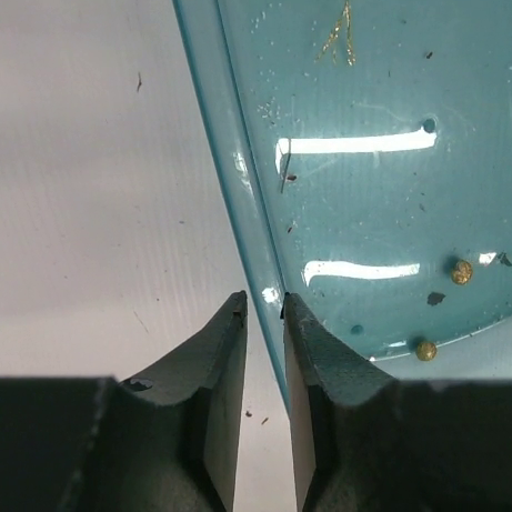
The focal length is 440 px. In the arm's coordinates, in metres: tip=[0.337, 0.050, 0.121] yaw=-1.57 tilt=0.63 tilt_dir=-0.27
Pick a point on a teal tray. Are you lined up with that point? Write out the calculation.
Teal tray: at (393, 151)
Spot straight below the gripper: (230, 231)
Error right in the picture ≈ 0.095 m
Error up in the picture ≈ 0.045 m
Picture right, in the arm's axes = (cos(yaw), sin(yaw)) = (cos(-1.57), sin(-1.57)) = (0.001, -1.000)
Picture up, in the arm's axes = (-sin(yaw), cos(yaw)) = (1.000, 0.001)
Move = error right * picture right + error up * picture up = 0.095 * (0.001, -1.000) + 0.045 * (1.000, 0.001) = (0.045, -0.095) m
New position = tip + move = (0.337, 0.050) + (0.045, -0.095) = (0.382, -0.045) m
Length of the move = sqrt(0.045^2 + (-0.095)^2) = 0.105 m
Lined up (within 0.02 m)? 0.105 >= 0.02, so no
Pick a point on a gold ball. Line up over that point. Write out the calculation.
Gold ball: at (462, 272)
Spot straight below the gripper: (230, 231)
Error right in the picture ≈ 0.145 m
Error up in the picture ≈ -0.030 m
Picture right, in the arm's axes = (cos(yaw), sin(yaw)) = (cos(-1.57), sin(-1.57)) = (0.001, -1.000)
Picture up, in the arm's axes = (-sin(yaw), cos(yaw)) = (1.000, 0.001)
Move = error right * picture right + error up * picture up = 0.145 * (0.001, -1.000) + (-0.030) * (1.000, 0.001) = (-0.030, -0.145) m
New position = tip + move = (0.337, 0.050) + (-0.030, -0.145) = (0.307, -0.095) m
Length of the move = sqrt((-0.030)^2 + (-0.145)^2) = 0.148 m
Already lined up (within 0.02 m)? 0.148 >= 0.02, so no
